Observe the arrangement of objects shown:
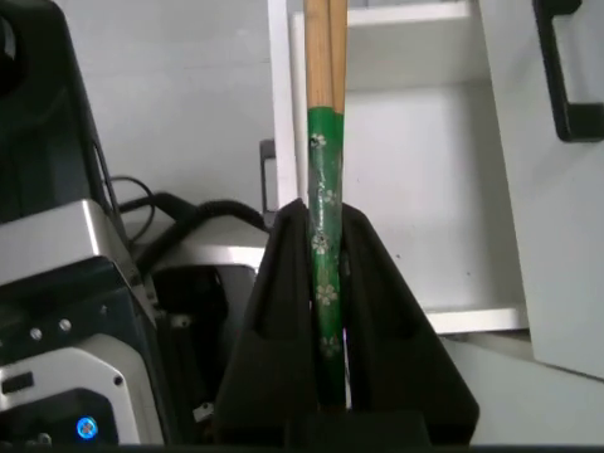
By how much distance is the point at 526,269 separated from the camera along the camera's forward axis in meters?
0.32

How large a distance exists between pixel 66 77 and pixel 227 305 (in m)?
0.41

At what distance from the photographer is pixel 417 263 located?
503 millimetres

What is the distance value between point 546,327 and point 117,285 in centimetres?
33.9

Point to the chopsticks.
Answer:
(324, 76)

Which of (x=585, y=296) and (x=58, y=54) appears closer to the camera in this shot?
(x=585, y=296)

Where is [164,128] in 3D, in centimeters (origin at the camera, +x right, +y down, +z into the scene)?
(-32.8, -23.0, 95.9)

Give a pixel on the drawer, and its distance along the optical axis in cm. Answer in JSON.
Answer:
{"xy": [395, 164], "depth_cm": 52.6}

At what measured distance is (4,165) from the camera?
0.34m

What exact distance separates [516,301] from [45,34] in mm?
565

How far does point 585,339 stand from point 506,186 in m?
0.29

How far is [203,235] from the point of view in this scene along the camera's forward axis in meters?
0.67

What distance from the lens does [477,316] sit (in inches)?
14.17

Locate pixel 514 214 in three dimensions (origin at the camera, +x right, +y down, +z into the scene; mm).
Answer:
(171, -9, 333)

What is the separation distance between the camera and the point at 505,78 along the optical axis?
13.13 inches

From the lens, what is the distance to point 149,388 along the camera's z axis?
0.34 m

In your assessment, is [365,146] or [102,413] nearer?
[102,413]

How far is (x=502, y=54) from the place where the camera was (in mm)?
336

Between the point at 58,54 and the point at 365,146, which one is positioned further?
the point at 365,146
